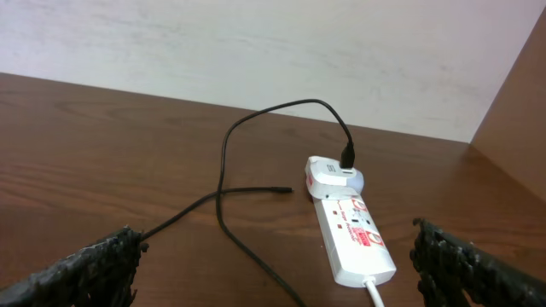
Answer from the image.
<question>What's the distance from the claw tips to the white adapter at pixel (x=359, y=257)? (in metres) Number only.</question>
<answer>0.217</answer>
